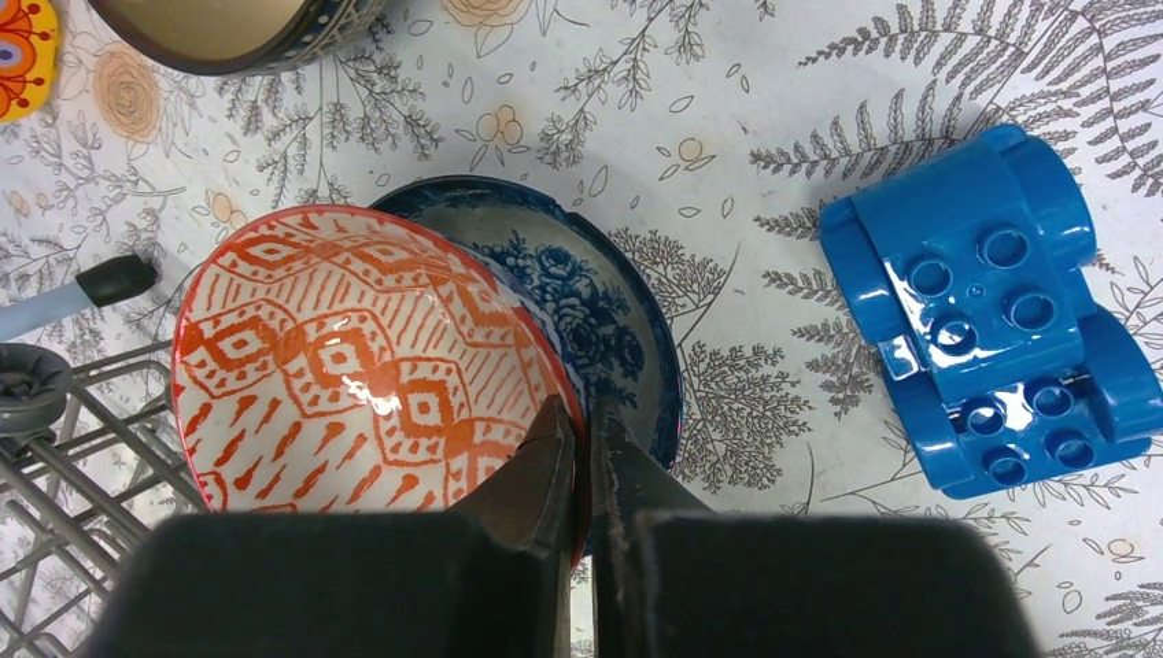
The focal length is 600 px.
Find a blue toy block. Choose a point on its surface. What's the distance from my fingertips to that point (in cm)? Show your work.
Where the fingertips would meet: at (583, 408), depth ≈ 14.9 cm
Blue toy block: at (959, 246), depth ≈ 13.9 cm
Ahead = object depth - fingertip depth = 13.9 - 14.9 = -1.0 cm
Right of the fingertips ≈ 8.8 cm
Down from the fingertips ≈ -3.9 cm
Straight-line distance = sqrt(ahead^2 + right^2 + down^2) = sqrt((-1.0)^2 + 8.8^2 + (-3.9)^2) = 9.7 cm
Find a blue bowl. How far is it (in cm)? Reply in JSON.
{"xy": [490, 213], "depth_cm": 17.8}
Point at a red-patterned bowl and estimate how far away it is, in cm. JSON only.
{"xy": [369, 369], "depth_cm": 18.6}
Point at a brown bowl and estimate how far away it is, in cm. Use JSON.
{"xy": [211, 37], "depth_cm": 16.7}
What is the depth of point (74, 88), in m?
0.269
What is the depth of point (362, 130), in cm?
22.5
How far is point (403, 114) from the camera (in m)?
0.218
